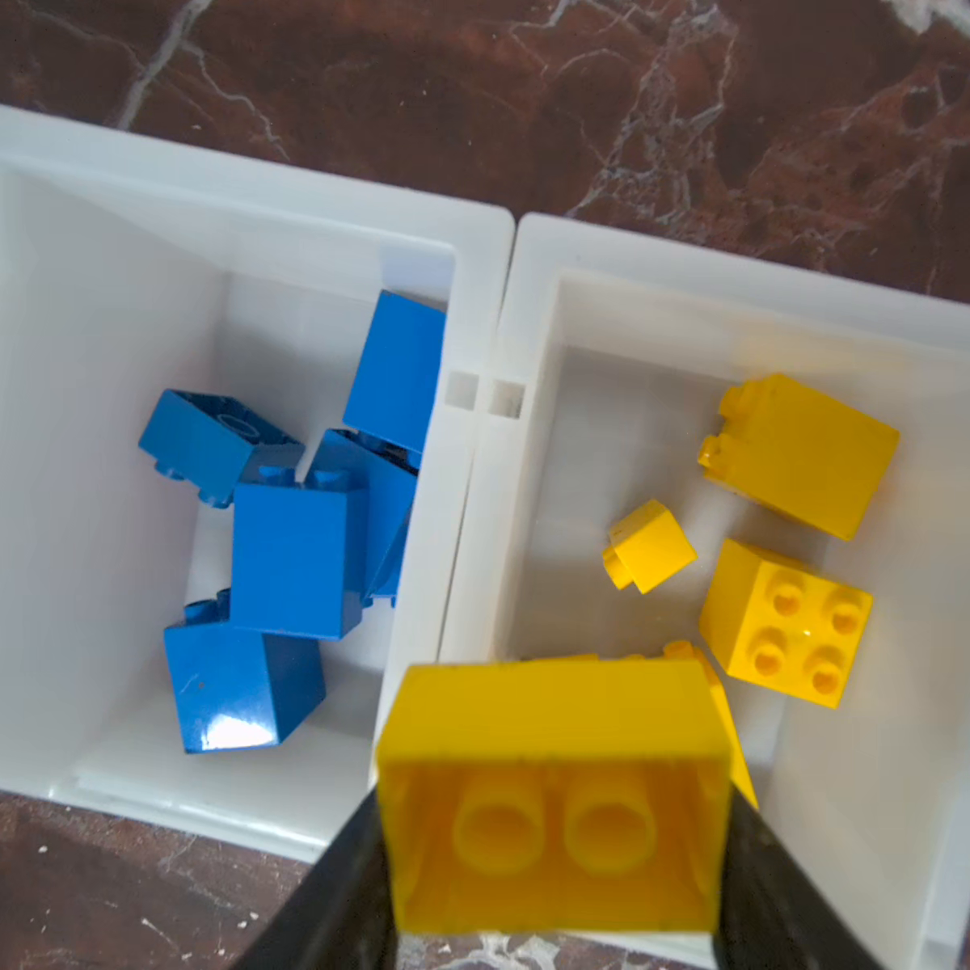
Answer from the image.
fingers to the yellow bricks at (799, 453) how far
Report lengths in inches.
4.2 in.

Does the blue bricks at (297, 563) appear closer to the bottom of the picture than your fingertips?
No.

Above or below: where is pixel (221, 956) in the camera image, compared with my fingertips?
Below.

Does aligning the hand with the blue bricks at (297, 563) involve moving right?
No.

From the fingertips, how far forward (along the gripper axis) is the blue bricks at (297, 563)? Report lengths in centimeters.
6.1 cm.

